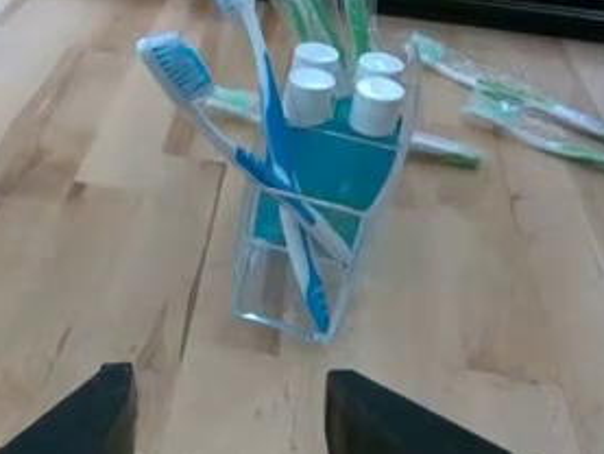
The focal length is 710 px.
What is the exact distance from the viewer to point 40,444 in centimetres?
7.3

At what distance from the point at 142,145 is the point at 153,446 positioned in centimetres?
22.8

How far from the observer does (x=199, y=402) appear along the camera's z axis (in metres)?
0.302

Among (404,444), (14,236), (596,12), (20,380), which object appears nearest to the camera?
(404,444)

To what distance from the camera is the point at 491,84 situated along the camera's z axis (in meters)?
0.580

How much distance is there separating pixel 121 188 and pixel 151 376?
0.144 meters

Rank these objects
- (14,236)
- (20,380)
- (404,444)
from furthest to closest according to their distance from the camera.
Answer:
1. (14,236)
2. (20,380)
3. (404,444)

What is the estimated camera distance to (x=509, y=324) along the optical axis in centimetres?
37.7

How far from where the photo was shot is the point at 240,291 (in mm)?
359

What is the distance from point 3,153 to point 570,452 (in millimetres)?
346

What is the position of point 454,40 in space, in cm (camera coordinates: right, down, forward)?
(12.7, -16.0, 65.7)

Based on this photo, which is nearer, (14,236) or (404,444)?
(404,444)

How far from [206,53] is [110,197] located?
20.7cm

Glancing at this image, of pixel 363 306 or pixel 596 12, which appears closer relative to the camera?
pixel 363 306

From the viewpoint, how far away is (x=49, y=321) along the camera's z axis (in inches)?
12.60

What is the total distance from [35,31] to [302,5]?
26.8 cm

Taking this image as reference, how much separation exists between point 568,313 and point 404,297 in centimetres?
8.5

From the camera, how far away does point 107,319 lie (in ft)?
1.078

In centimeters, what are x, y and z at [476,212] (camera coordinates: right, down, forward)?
(10.1, -0.8, 45.0)

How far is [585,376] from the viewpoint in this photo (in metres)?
0.358

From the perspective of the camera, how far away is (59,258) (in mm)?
355

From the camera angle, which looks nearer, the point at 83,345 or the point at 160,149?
the point at 83,345

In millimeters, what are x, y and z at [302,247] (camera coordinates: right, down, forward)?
(-1, 9, 315)
